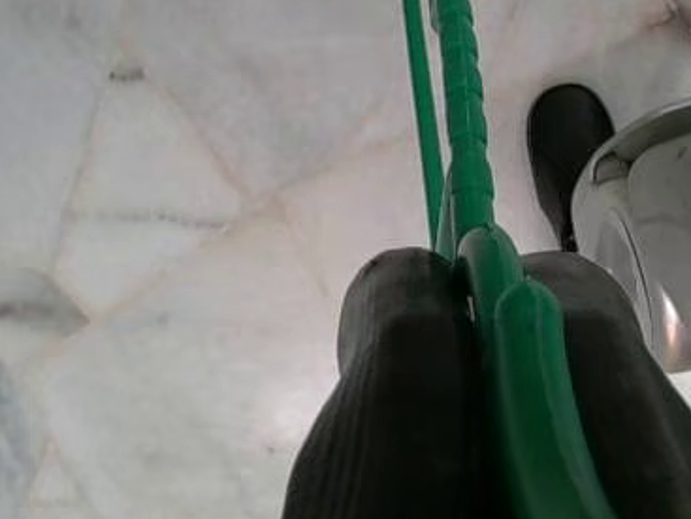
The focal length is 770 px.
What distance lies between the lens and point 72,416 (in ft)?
2.50

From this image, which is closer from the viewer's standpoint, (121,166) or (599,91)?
(599,91)

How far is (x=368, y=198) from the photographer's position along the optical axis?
64.4 cm

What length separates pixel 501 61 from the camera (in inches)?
23.29

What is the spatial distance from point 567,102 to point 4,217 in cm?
51.1

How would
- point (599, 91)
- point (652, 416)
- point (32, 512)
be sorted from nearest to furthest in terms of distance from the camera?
point (652, 416) → point (599, 91) → point (32, 512)

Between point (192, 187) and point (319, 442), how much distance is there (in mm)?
632

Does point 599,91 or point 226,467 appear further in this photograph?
point 226,467

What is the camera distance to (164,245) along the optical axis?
0.70 metres

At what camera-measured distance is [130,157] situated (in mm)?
687

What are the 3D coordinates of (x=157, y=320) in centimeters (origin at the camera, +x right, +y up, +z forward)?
(-16.9, -5.5, 71.9)

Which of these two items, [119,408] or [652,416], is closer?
[652,416]

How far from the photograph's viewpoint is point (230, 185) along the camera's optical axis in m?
0.67

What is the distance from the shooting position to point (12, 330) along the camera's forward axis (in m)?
0.76

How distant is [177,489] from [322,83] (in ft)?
1.34

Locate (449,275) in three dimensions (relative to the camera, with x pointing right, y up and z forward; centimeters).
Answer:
(1.2, -0.2, 8.6)

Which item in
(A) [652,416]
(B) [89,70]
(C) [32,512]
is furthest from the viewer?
(C) [32,512]

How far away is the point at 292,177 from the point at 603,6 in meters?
0.29

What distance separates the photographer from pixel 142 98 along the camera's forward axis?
0.67m

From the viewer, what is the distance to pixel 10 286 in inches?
29.38

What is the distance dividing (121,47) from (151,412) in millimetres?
332

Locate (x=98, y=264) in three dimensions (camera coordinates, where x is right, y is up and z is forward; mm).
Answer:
(-221, -4, 719)

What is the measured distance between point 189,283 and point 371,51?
26.2cm
